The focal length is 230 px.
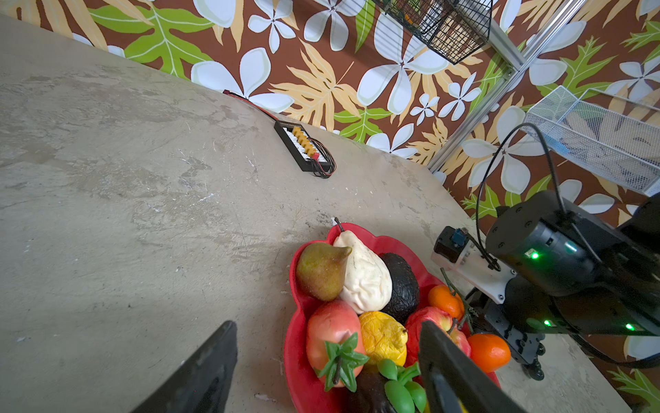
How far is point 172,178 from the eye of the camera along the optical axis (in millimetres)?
289

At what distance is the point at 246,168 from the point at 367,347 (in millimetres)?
288

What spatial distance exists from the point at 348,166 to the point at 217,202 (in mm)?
330

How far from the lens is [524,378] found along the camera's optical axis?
35.4 cm

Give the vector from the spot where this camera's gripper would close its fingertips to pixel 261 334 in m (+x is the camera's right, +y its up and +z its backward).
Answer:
(-0.063, -0.065, -0.126)

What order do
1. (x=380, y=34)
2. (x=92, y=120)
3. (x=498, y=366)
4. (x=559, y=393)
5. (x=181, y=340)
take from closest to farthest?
(x=181, y=340) → (x=498, y=366) → (x=92, y=120) → (x=559, y=393) → (x=380, y=34)

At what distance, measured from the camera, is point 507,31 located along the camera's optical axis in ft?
2.143

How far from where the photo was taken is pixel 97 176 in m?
0.245

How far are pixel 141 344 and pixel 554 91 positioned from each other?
35.09 inches

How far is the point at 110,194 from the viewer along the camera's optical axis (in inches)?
9.39

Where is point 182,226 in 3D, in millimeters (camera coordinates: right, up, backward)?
(-160, -23, -253)

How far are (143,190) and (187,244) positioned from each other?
8.2cm

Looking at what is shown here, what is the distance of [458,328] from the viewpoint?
27.0cm

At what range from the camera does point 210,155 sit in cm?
34.9

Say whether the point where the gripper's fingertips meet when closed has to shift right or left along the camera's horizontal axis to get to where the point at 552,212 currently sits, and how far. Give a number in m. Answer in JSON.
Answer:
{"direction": "right", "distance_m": 0.184}

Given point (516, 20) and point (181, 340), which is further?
point (516, 20)

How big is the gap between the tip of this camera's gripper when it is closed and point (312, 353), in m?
0.121

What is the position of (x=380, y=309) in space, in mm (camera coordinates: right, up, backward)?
(61, -117, -274)

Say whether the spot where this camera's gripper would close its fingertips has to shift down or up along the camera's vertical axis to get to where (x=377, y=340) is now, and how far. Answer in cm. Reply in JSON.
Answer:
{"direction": "down", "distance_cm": 7.3}

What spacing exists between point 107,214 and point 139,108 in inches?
7.84

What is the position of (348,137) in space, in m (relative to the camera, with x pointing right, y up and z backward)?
(0.062, 0.195, -0.733)

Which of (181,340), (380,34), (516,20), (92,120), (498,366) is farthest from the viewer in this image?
(516,20)

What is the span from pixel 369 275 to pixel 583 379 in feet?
1.723

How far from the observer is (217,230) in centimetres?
27.1

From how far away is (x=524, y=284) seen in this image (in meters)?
0.258

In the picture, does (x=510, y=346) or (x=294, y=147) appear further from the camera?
(x=294, y=147)

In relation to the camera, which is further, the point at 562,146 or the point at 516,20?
the point at 516,20
